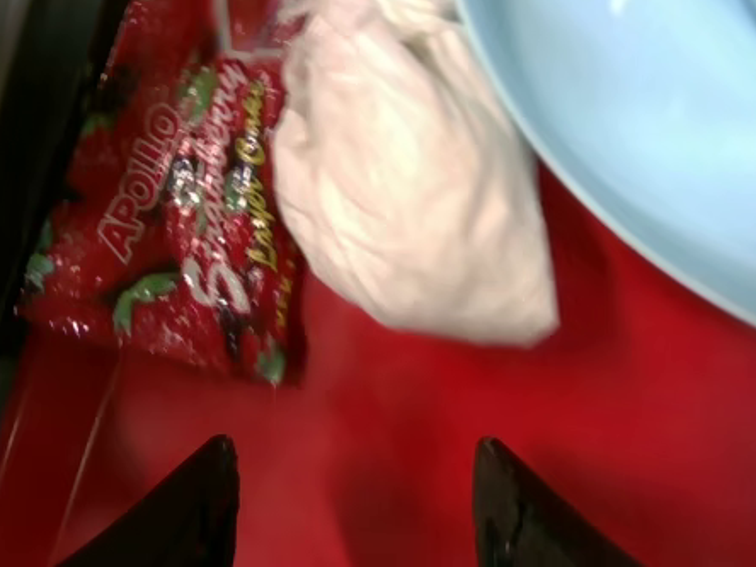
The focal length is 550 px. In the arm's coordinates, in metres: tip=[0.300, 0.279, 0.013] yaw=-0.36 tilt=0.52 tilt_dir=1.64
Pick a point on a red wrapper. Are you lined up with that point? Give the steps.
Red wrapper: at (164, 269)
Where the gripper would land: (375, 431)
Gap right in the image ≈ -0.034 m
Gap up in the image ≈ 0.032 m
Image right, in the arm's axes = (cos(yaw), sin(yaw)) = (cos(-0.36), sin(-0.36)) = (0.936, -0.352)
Image up, in the arm's axes = (-sin(yaw), cos(yaw)) = (0.352, 0.936)
Move = gap right × image right + gap up × image up = -0.034 × (0.936, -0.352) + 0.032 × (0.352, 0.936) = (-0.021, 0.042) m
New position = tip + move = (0.300, 0.279) + (-0.021, 0.042) = (0.279, 0.321) m
Distance to move = √((-0.021)² + 0.042²) = 0.047 m
Lined up (within 0.02 m)? 0.047 ≥ 0.02, so no
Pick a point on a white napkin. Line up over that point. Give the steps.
White napkin: at (406, 183)
Where the gripper would land: (375, 431)
Gap right in the image ≈ 0.011 m
Gap up in the image ≈ 0.045 m
Image right, in the arm's axes = (cos(yaw), sin(yaw)) = (cos(-0.36), sin(-0.36)) = (0.936, -0.352)
Image up, in the arm's axes = (-sin(yaw), cos(yaw)) = (0.352, 0.936)
Move = gap right × image right + gap up × image up = 0.011 × (0.936, -0.352) + 0.045 × (0.352, 0.936) = (0.026, 0.038) m
New position = tip + move = (0.300, 0.279) + (0.026, 0.038) = (0.326, 0.317) m
Distance to move = √(0.026² + 0.038²) = 0.046 m
Lined up to begin with (within 0.02 m)? 0.046 ≥ 0.02, so no
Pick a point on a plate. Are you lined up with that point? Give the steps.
Plate: at (727, 157)
Where the gripper would land: (375, 431)
Gap right in the image ≈ 0.063 m
Gap up in the image ≈ 0.053 m
Image right, in the arm's axes = (cos(yaw), sin(yaw)) = (cos(-0.36), sin(-0.36)) = (0.936, -0.352)
Image up, in the arm's axes = (-sin(yaw), cos(yaw)) = (0.352, 0.936)
Move = gap right × image right + gap up × image up = 0.063 × (0.936, -0.352) + 0.053 × (0.352, 0.936) = (0.078, 0.027) m
New position = tip + move = (0.300, 0.279) + (0.078, 0.027) = (0.378, 0.306) m
Distance to move = √(0.078² + 0.027²) = 0.083 m
Lined up (within 0.02 m)? 0.083 ≥ 0.02, so no
